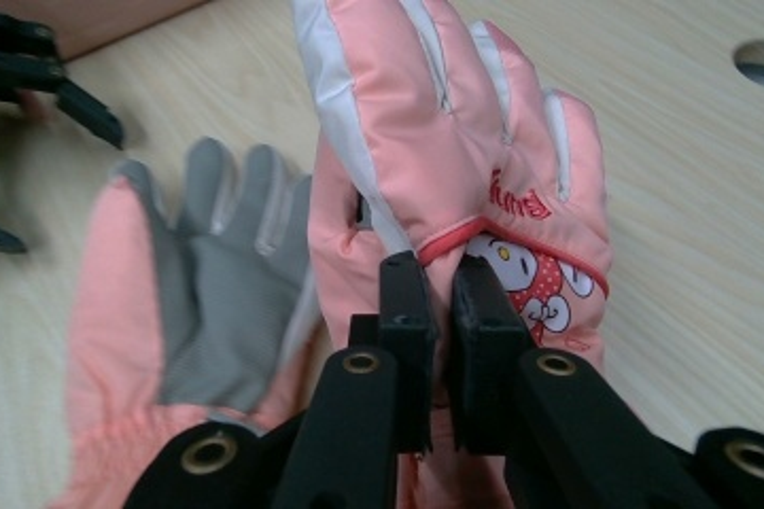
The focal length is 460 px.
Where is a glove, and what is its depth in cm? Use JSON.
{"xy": [196, 314], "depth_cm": 19.1}
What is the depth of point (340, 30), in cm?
9.8
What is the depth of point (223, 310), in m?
0.19
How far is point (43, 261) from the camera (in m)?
0.25
